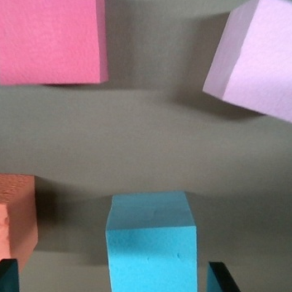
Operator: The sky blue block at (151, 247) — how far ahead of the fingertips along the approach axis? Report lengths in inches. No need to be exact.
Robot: 2 in or so.
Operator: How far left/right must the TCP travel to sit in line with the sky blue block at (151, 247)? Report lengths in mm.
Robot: I'd say 22 mm to the right.
